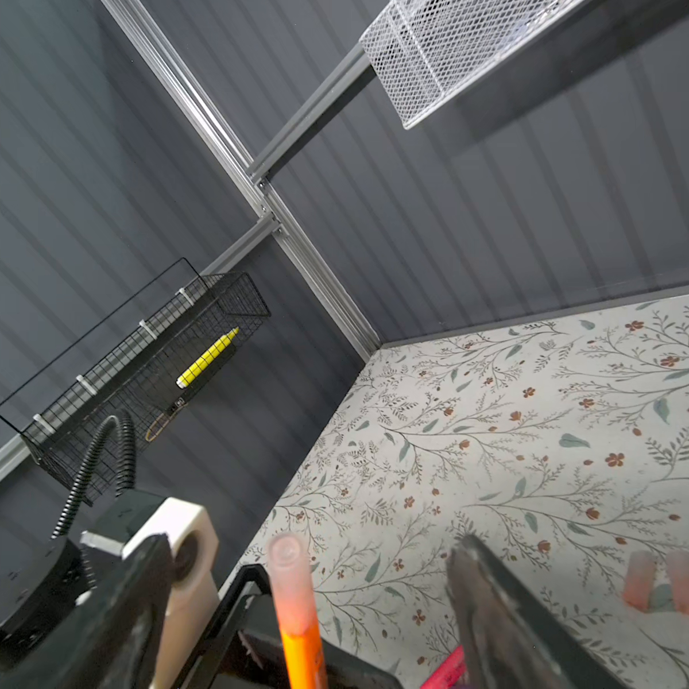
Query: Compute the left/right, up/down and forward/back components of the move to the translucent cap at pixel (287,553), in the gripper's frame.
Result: 0.7cm left; 3.9cm down; 2.9cm forward
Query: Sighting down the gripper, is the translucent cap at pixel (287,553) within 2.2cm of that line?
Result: Nope
